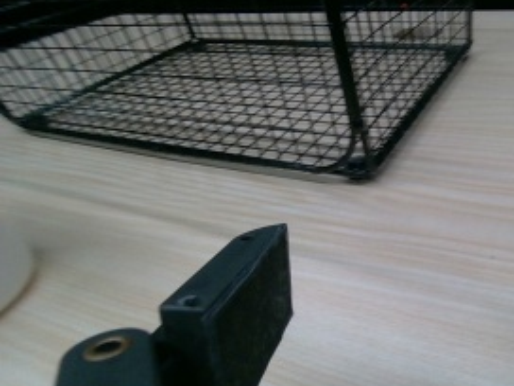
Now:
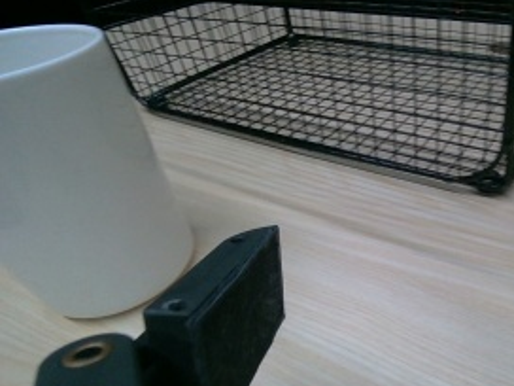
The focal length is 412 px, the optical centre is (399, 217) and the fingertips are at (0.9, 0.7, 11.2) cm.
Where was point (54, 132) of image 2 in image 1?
out of view
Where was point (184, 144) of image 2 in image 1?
[56, 162]
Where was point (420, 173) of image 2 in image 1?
[288, 167]
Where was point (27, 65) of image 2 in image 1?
out of view
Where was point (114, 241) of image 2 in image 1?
out of view
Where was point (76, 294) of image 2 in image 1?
out of view
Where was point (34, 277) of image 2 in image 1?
out of view
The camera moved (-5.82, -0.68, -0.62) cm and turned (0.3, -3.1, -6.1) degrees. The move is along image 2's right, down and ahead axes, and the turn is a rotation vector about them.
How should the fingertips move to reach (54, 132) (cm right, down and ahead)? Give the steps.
In image 1: out of view, so can't triangulate
Depth by eye ≈ 13.0 cm
Right of the camera = (x - centre x) · depth / focal length = (54 - 399) · 13.0 / 412 = -10.9 cm
Down from the camera = (y - centre y) · depth / focal length = (132 - 217) · 13.0 / 412 = -2.7 cm
From the fingertips = (right, down, depth) - fingertips = (-10.9, -2.7, 13.0) - (0.9, 0.7, 11.2) = (-11.8, -3.4, 1.8) cm
Would closing now pinch that exact spot? no
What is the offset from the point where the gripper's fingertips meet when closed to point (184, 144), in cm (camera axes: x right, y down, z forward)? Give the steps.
In image 1: (56, 162)
Lens distortion: small
Without the rotation = (56, 162) rotated by (-0.3, 3.1, 6.1) degrees = (100, 133)
Disparity in x = 100 - 184 = -84 px
Pixels from centre = 100 - 399 = -299 px
Depth = (focal length · move right - pixels from centre · move ahead) / disparity = (412 · (-5.82) - (-299) · (-0.62)) / (-84) = (-2397.84 - 185.38) / (-84) = -2583.22 / (-84) = 30.8 cm
Right of the camera ≈ -16.3 cm
Down from the camera ≈ -5.4 cm
From the fingertips = (right, down, depth) - fingertips = (-16.3, -5.4, 30.8) - (0.9, 0.7, 11.2) = (-17.2, -6.1, 19.6) cm
Would closing now pinch that exact spot? no
